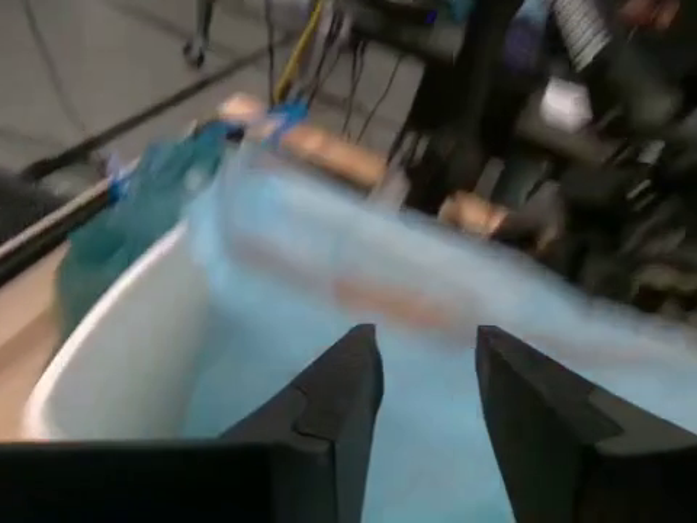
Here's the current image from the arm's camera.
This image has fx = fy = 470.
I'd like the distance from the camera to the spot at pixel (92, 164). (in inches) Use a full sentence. The spot at pixel (92, 164) is at a depth of 77.3 inches.
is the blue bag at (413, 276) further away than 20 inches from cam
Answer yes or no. No.
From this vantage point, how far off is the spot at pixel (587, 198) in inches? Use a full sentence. Measured from the camera, the spot at pixel (587, 198) is 14.5 inches away.
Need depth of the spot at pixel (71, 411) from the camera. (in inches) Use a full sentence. The spot at pixel (71, 411) sits 7.0 inches from the camera.
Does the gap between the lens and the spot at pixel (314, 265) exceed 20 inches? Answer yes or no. No.
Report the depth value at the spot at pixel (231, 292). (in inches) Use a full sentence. Relative to the camera, the spot at pixel (231, 292) sits at a depth of 10.9 inches.
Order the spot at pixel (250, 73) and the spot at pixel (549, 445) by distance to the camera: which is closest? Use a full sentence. Comparing the spot at pixel (250, 73) with the spot at pixel (549, 445), the nearer to the camera is the spot at pixel (549, 445).
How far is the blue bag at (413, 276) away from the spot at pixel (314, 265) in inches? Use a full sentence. As the crow flies, the blue bag at (413, 276) to the spot at pixel (314, 265) is 2.3 inches.
